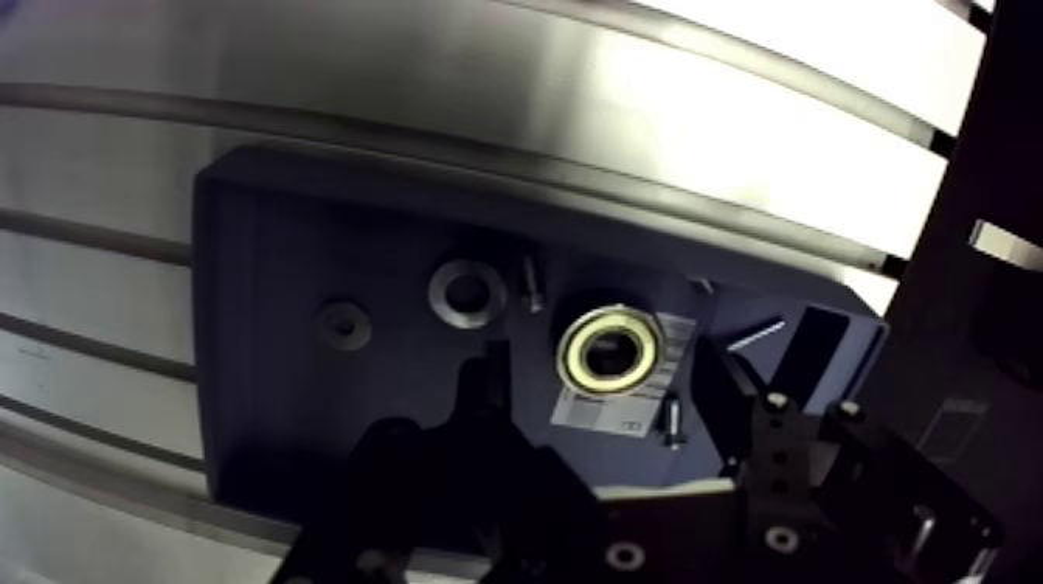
**Question:** Looking at this photo, what's the depth of the silver washer at x=461, y=267, in cm?
**Answer:** Roughly 17.4 cm.

**Question:** Does the silver washer at x=461, y=267 fit in 5 cm of space side to side? Yes or no?
**Answer:** Yes.

